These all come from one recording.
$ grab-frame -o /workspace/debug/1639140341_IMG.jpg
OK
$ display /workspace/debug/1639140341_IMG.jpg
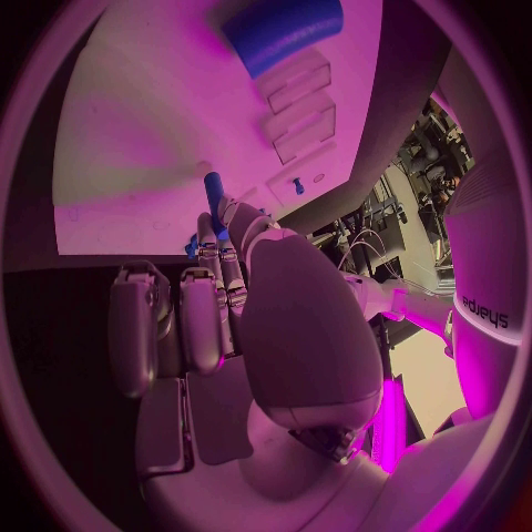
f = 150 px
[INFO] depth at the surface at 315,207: 396 mm
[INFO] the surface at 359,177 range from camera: 305 mm
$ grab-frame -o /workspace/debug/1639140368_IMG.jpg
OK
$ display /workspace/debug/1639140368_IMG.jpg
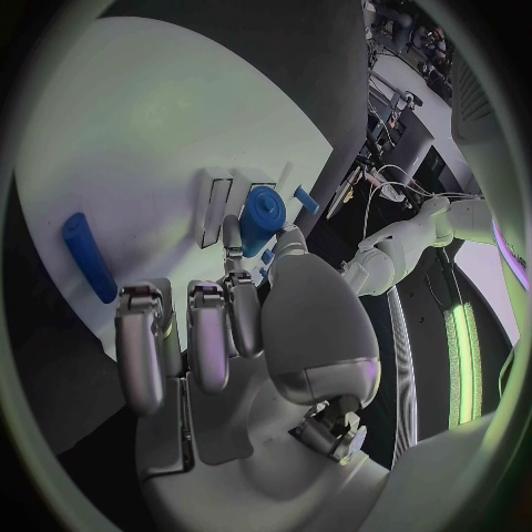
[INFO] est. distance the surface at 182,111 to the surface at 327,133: 229 mm
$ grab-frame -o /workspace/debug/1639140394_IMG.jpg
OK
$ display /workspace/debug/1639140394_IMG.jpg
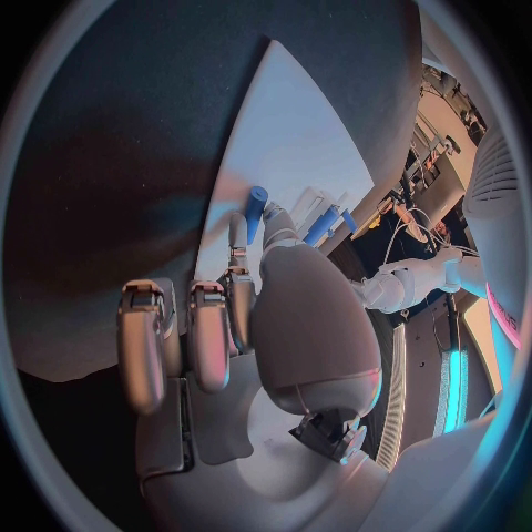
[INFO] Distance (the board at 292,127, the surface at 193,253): 122 mm
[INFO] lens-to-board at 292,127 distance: 85 mm
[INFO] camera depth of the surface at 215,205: 105 mm
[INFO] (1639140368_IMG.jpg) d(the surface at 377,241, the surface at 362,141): 378 mm
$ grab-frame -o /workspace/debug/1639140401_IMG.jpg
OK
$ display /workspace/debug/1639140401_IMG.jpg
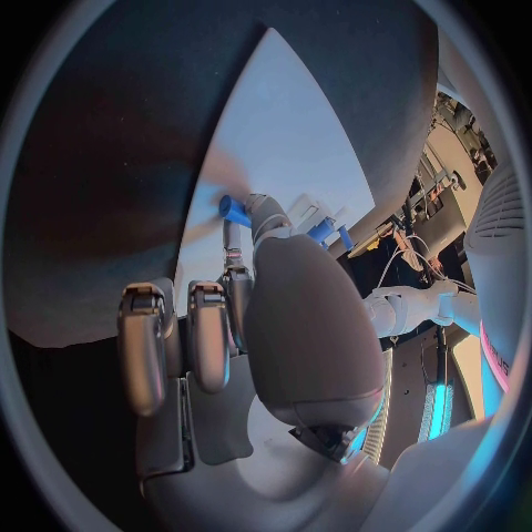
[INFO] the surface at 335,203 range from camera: 195 mm
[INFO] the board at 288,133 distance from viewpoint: 86 mm
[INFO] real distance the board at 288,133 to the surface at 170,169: 78 mm
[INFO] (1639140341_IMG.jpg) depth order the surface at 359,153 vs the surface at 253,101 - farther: the surface at 359,153
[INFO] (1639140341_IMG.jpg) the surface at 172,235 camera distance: 222 mm
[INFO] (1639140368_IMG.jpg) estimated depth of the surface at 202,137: 75 mm
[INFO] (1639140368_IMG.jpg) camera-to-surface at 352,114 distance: 214 mm
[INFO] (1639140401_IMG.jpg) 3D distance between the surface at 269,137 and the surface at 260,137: 6 mm
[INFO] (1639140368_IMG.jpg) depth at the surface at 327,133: 193 mm
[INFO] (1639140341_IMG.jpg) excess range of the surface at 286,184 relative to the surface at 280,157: 78 mm
